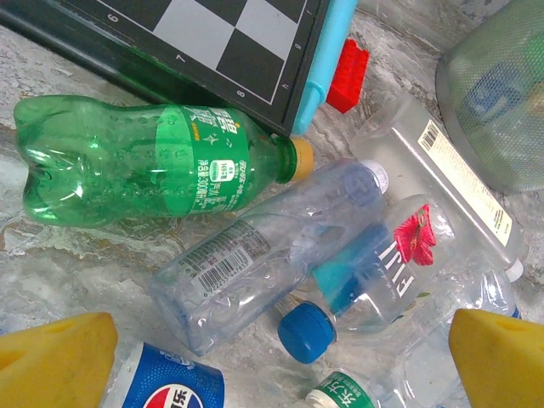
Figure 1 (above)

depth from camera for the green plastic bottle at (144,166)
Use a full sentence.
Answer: The camera is separated from the green plastic bottle at (144,166) by 15.0 cm.
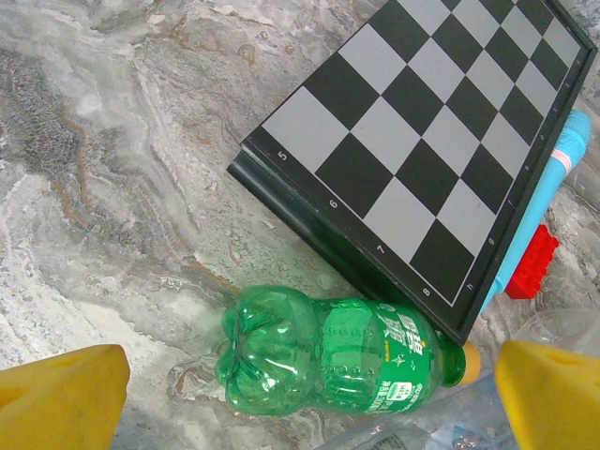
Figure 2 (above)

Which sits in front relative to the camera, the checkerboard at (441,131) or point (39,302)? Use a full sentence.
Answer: In the depth comparison of the checkerboard at (441,131) and point (39,302), the closer one is point (39,302).
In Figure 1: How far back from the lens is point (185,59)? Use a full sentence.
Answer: The distance between the camera and point (185,59) comes out to 19.4 cm.
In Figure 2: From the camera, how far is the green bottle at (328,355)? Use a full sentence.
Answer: The green bottle at (328,355) lies at roughly 17.1 cm from the camera.
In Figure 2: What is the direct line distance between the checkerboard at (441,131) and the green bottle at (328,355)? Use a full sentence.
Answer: A straight line from the checkerboard at (441,131) to the green bottle at (328,355) would be 17.5 cm long.
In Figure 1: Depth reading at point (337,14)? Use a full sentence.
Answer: The depth of point (337,14) is 28.9 cm.
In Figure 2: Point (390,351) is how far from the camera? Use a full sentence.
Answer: Seen from the camera, point (390,351) lies at a depth of 18.1 cm.
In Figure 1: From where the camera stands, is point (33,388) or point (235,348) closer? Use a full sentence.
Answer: Checking point (33,388) against point (235,348), the one with less depth is point (33,388).
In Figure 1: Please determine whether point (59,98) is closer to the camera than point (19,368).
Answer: Nope
